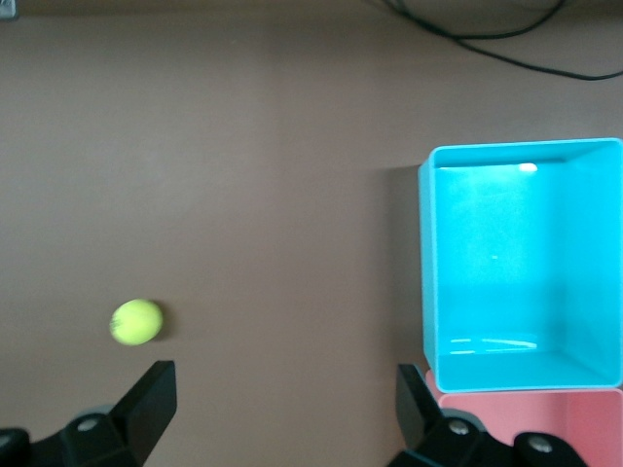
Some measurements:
Input: Quick one: depth of the spot at pixel (412, 78) in millimetres? Return JSON.
Output: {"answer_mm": 566}
Input: Quick one: depth of the spot at pixel (382, 21) in millimetres? Return JSON.
Output: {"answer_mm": 563}
Input: Quick one: depth of the spot at pixel (449, 107) in millimetres? Return JSON.
Output: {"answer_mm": 567}
